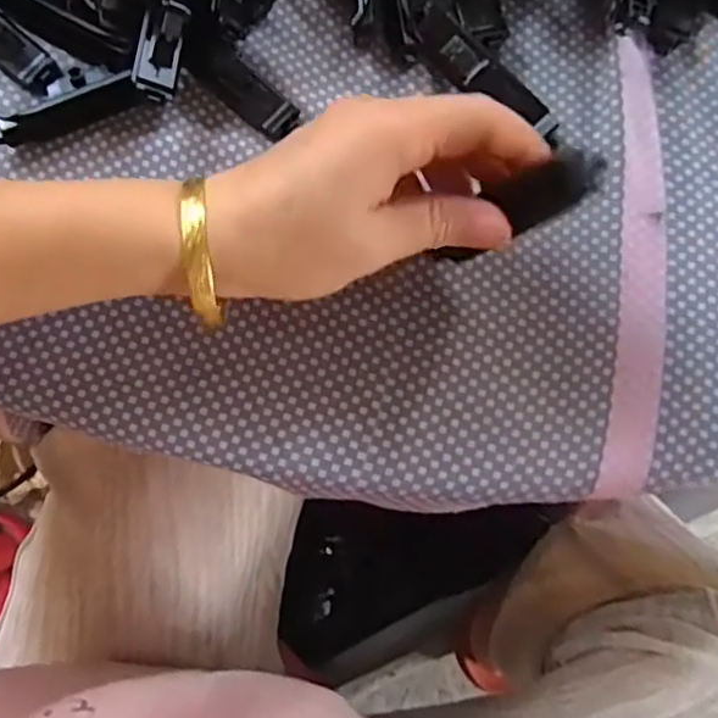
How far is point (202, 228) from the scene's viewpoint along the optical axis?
0.734 feet

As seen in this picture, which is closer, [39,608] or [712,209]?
[712,209]

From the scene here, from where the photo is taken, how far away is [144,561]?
1.121 feet

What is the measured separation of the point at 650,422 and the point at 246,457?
0.159 meters

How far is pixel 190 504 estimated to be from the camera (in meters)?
0.334

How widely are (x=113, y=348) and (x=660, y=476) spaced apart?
0.718 feet

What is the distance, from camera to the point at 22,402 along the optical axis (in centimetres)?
27.2

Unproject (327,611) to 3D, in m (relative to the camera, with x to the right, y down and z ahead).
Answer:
(-0.045, 0.263, 0.822)

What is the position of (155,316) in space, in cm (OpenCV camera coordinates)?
(-8.4, -1.8, 27.9)

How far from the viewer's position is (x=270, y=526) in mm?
376

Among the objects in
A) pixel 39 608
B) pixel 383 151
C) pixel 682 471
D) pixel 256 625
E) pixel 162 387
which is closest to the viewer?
pixel 383 151

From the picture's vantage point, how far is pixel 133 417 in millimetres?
275

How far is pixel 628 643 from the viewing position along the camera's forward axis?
41.9cm

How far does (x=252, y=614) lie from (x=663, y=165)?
11.98 inches

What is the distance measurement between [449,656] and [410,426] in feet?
1.705

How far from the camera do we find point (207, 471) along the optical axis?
33.1 centimetres

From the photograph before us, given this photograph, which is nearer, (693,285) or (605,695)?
(693,285)

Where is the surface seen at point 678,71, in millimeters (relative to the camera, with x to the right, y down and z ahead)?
(138, -130, 323)

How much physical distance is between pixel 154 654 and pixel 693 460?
0.863 feet

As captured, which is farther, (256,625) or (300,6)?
(256,625)

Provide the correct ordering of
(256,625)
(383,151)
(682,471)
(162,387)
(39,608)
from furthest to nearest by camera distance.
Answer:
(256,625)
(39,608)
(682,471)
(162,387)
(383,151)

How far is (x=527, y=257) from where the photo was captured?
1.005ft
